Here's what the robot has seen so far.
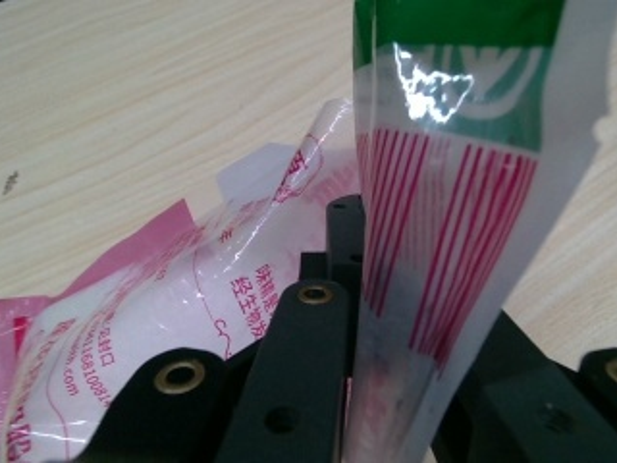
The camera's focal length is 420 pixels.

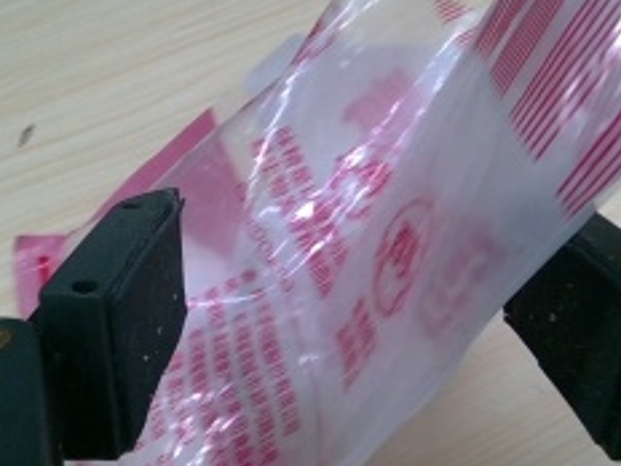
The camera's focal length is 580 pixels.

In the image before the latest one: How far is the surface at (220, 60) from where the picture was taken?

261 mm.

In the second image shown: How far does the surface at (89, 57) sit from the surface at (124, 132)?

74 mm.

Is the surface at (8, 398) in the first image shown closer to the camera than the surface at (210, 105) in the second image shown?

Yes.

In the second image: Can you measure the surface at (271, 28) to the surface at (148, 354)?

260 mm.

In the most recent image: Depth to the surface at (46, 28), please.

341 mm.

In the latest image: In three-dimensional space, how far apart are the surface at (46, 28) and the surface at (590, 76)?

350 mm.

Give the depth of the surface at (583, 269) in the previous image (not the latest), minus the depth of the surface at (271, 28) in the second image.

-156 mm.

